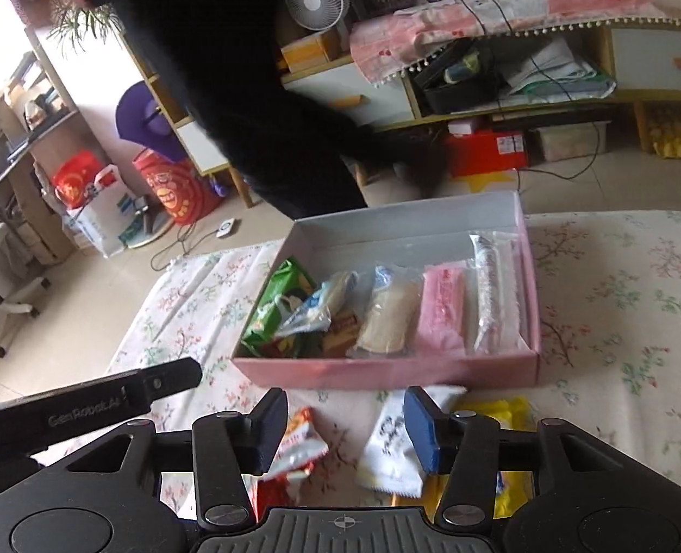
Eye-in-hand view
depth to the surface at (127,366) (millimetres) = 460
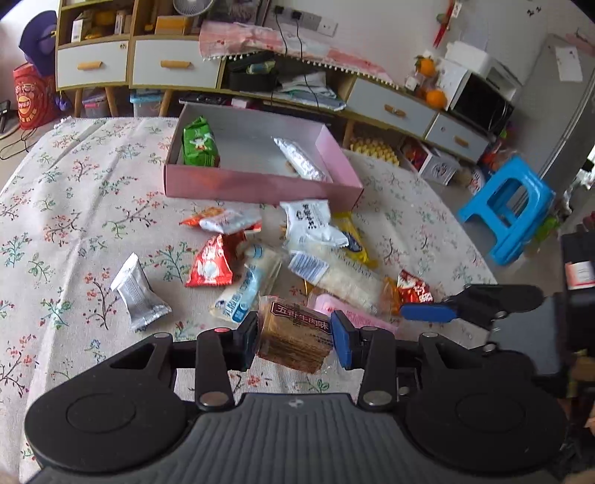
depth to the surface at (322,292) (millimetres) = 254
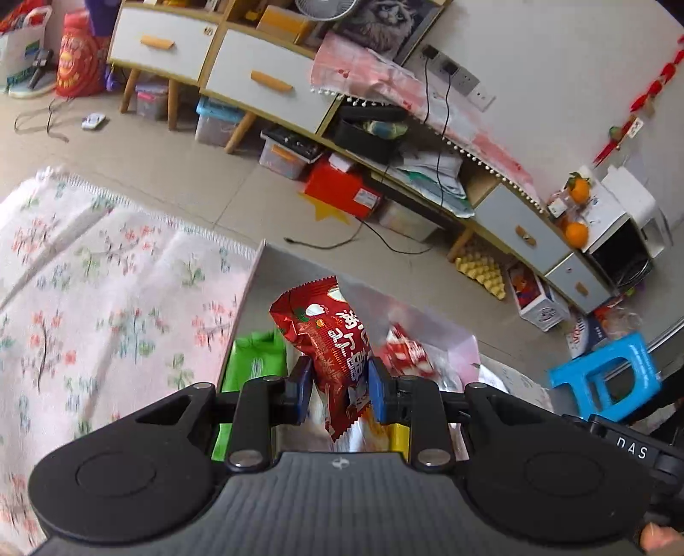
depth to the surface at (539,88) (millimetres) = 807
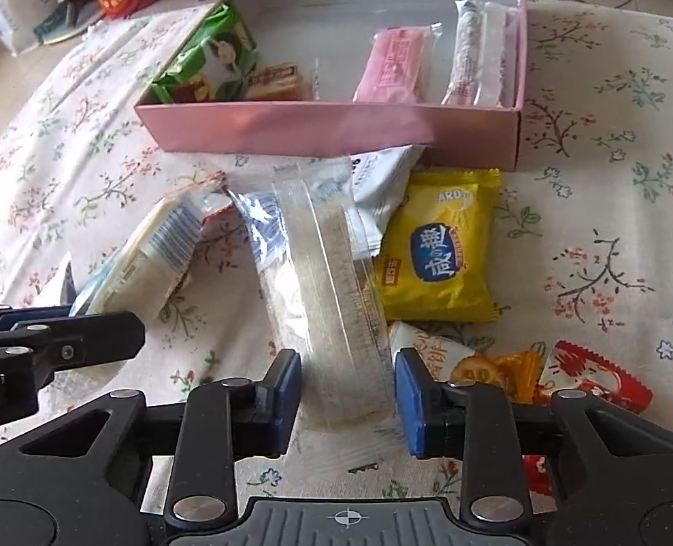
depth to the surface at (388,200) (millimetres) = 239
